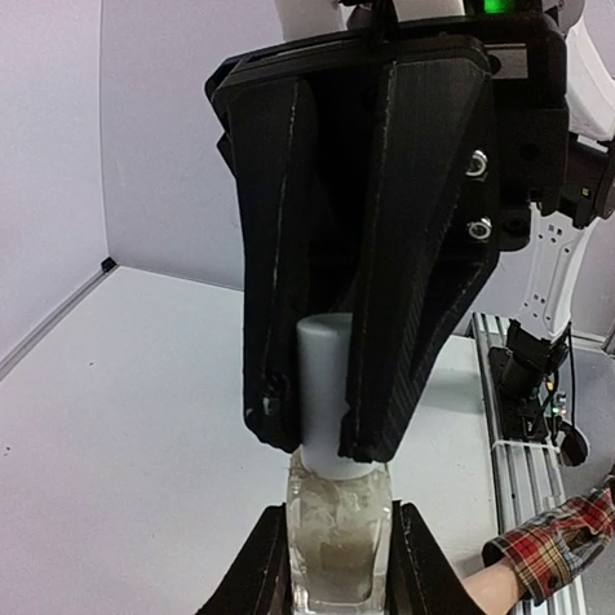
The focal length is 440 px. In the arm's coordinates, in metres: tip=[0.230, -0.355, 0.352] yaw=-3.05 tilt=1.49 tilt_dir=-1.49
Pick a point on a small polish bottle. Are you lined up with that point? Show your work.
Small polish bottle: at (337, 531)
Spot straight below the gripper: (345, 519)
Gap right in the picture ~ -0.003 m
Gap up in the picture ~ -0.012 m
Picture right, in the arm's axes = (cos(yaw), sin(yaw)) = (cos(-3.05), sin(-3.05)) = (-0.996, -0.091)
Picture up, in the arm's axes = (-sin(yaw), cos(yaw)) = (0.091, -0.996)
Move = gap right * picture right + gap up * picture up = -0.003 * (-0.996, -0.091) + (-0.012) * (0.091, -0.996) = (0.002, 0.012) m
Goal = tip + move = (0.230, -0.355) + (0.002, 0.012) = (0.232, -0.343) m
Length of the move = sqrt(0.002**2 + 0.012**2) = 0.012 m
Lined up (within 0.02 m)? 0.012 < 0.02, so yes
